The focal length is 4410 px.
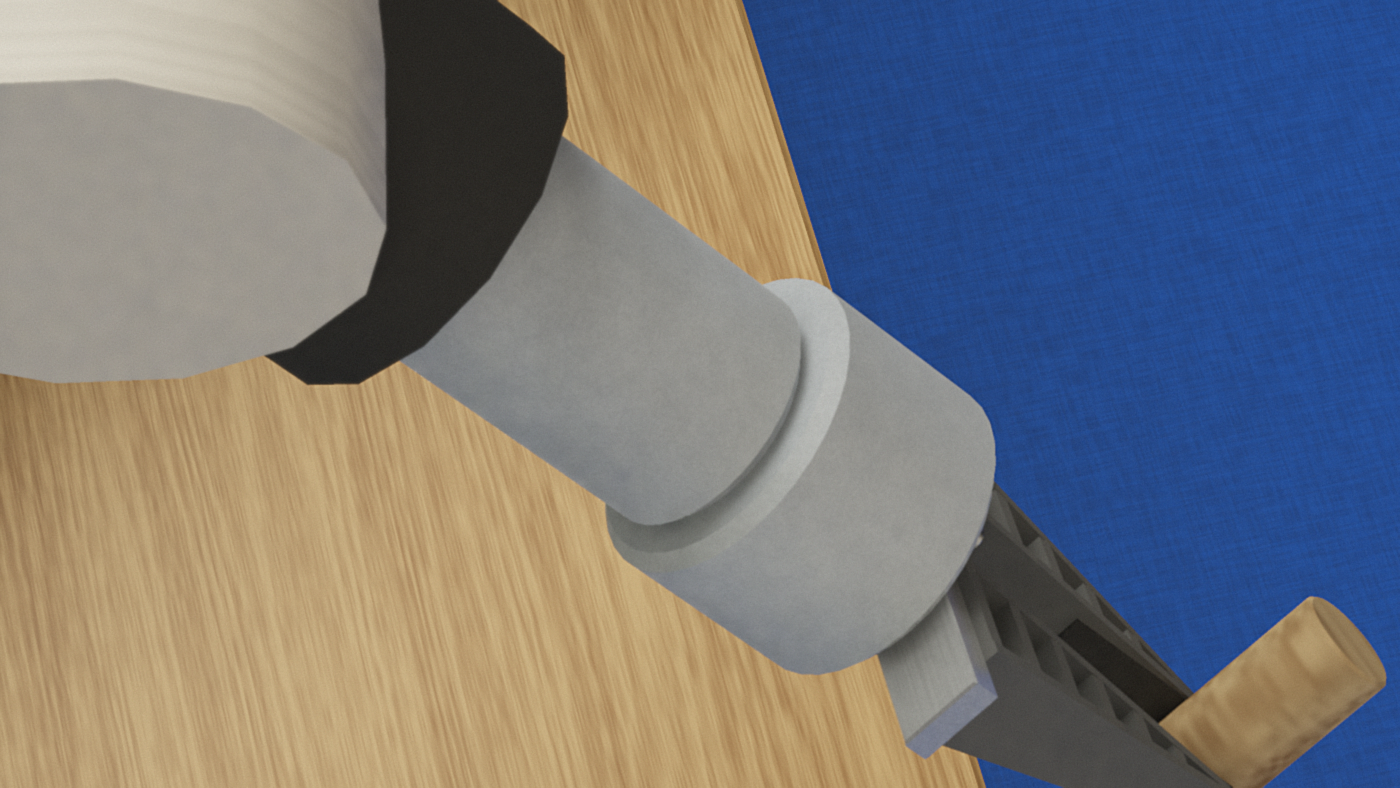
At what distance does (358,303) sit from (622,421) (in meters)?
0.058

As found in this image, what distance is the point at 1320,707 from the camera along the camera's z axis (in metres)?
0.805

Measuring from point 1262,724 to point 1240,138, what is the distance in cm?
107.4

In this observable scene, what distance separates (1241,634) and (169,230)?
3.726 feet

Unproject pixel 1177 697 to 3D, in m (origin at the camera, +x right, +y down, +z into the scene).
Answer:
(0.090, 0.057, 0.826)

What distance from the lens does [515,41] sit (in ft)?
2.296

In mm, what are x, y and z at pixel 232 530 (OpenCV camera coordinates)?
(-103, 30, 969)

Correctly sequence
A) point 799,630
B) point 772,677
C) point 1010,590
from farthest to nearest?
point 772,677, point 1010,590, point 799,630

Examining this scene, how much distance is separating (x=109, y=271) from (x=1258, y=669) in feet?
0.810

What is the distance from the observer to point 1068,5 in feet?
6.205

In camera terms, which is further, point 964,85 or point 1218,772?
point 964,85

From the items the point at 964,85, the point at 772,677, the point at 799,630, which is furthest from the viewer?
the point at 964,85

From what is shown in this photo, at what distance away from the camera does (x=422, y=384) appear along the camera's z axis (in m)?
0.987

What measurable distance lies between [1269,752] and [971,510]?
94mm

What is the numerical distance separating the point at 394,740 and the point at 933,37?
97.9 cm

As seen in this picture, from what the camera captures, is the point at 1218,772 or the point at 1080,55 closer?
the point at 1218,772

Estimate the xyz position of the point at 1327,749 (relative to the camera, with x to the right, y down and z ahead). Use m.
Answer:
(0.246, 0.139, 1.726)

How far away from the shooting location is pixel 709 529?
2.423 ft

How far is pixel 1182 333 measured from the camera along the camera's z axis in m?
1.814

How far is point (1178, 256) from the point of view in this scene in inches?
72.12

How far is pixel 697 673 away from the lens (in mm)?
953

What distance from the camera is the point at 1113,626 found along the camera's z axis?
817 millimetres

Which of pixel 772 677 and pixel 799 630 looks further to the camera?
pixel 772 677
